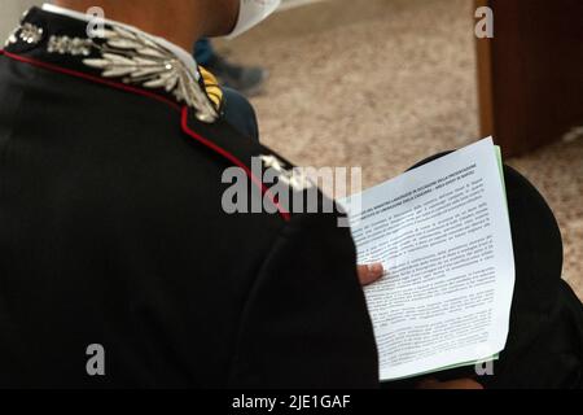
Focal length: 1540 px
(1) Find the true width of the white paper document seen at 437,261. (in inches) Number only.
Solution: 7.5
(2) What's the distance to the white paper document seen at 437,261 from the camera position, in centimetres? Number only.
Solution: 194.5
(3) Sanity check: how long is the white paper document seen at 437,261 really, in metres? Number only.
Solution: 0.270
